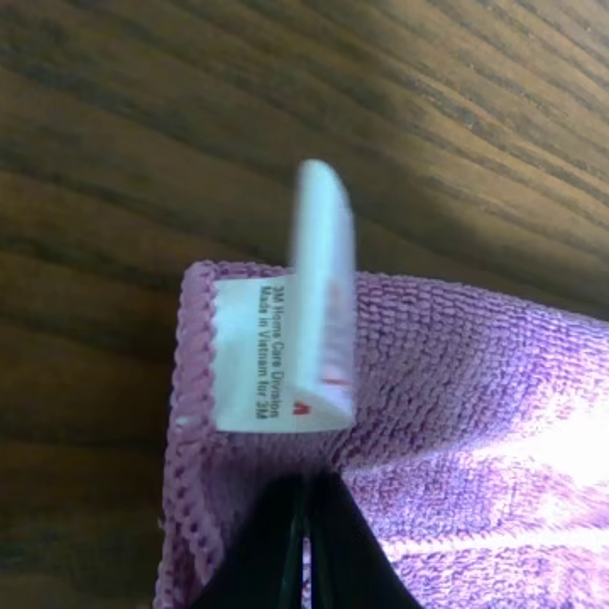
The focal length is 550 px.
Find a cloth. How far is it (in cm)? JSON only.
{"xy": [586, 462], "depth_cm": 13.0}
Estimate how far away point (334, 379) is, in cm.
8.6
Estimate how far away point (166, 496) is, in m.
0.081
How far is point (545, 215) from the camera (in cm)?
13.0
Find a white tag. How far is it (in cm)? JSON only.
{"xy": [285, 315], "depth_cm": 8.5}
